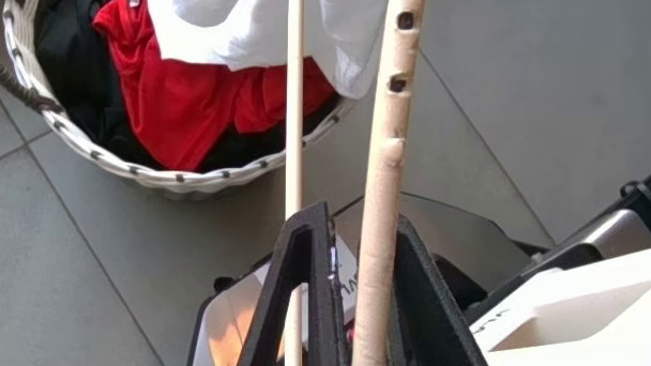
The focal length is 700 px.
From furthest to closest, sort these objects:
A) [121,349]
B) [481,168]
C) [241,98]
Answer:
[481,168] → [121,349] → [241,98]

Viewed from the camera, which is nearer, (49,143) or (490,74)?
(49,143)

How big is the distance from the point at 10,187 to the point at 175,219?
230 millimetres

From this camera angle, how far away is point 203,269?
964mm

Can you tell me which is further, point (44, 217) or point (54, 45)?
point (44, 217)

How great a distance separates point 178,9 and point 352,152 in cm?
46.9

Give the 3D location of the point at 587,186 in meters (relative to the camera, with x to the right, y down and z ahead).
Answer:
(0.432, 0.009, 1.185)

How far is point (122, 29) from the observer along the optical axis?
69.5 centimetres

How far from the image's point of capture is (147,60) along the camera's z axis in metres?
0.695

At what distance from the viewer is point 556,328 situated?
0.480 m

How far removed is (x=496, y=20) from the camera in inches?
49.39

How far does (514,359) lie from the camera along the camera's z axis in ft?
1.276

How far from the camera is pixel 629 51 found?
1.303 meters

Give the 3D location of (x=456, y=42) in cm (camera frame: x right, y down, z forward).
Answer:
(21.8, -23.4, 121.9)

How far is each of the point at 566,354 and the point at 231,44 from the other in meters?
0.427

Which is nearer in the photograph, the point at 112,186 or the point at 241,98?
the point at 241,98

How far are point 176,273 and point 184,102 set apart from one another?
0.330 meters

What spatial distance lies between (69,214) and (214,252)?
0.682 ft

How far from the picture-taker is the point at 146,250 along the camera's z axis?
95.4cm

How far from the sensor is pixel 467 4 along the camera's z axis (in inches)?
49.28

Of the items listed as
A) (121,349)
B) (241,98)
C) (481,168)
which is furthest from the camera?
(481,168)

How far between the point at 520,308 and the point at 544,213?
67.4 cm

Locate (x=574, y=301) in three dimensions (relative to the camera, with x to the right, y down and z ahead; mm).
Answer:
(161, 78, 457)
